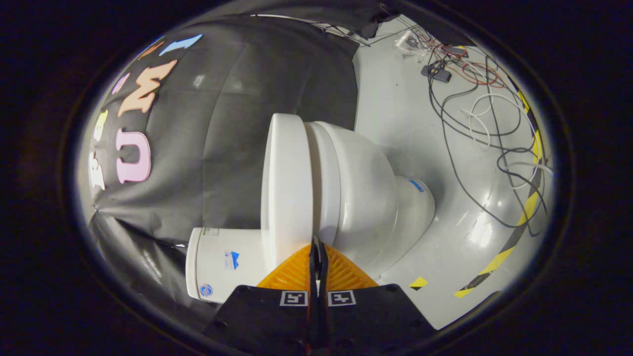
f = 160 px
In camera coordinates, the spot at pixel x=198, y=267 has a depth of 31.2 centimeters.
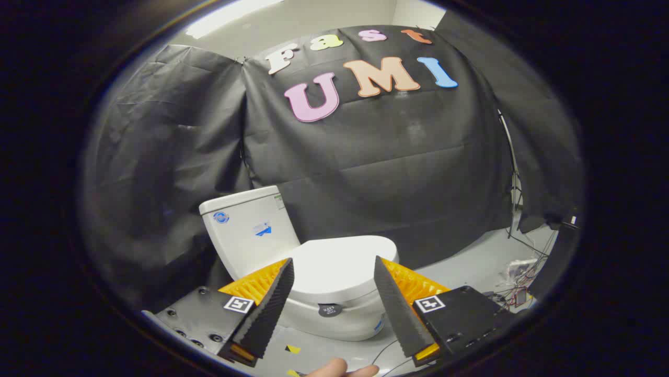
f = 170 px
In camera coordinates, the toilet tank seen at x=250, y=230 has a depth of 53.5 centimeters.
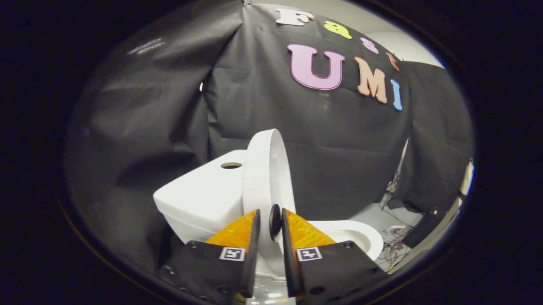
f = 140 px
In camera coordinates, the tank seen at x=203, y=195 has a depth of 15.1 centimeters.
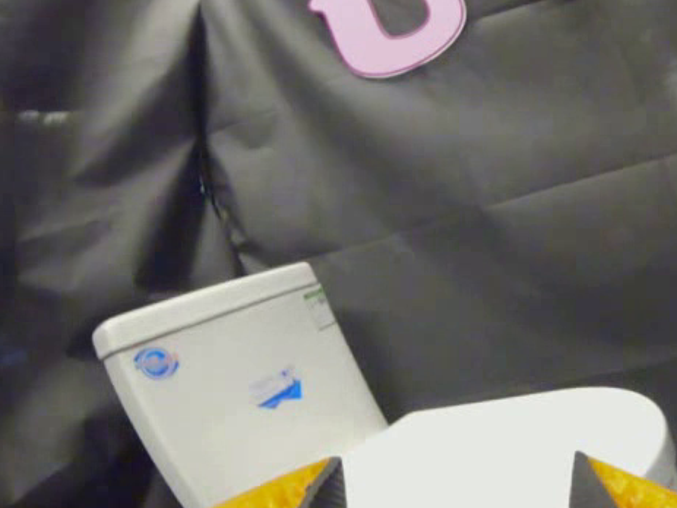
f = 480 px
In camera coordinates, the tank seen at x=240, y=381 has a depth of 57.9 centimeters.
